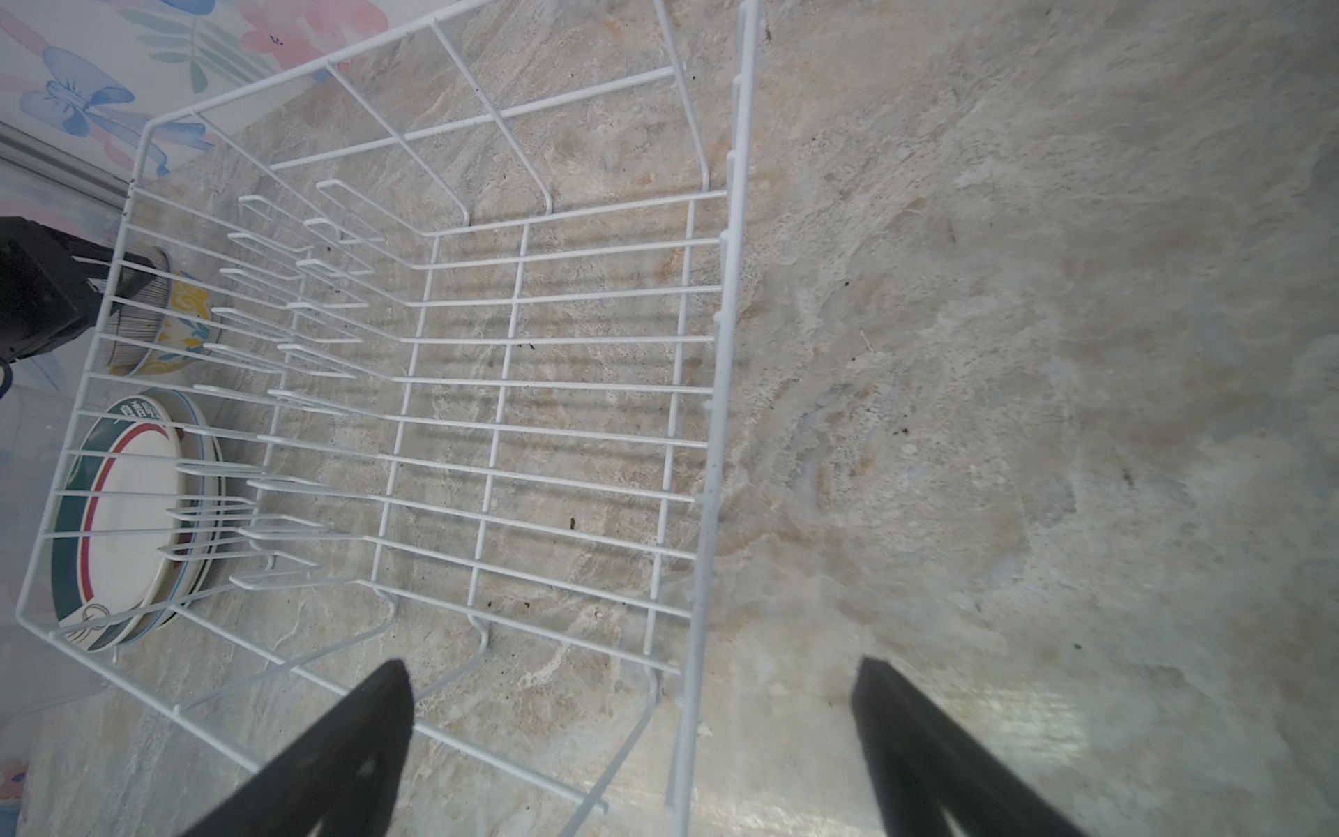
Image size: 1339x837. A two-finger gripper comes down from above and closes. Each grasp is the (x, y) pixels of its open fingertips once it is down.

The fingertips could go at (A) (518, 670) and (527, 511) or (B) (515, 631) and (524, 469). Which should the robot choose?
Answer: B

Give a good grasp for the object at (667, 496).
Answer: [[565, 646], [568, 513]]

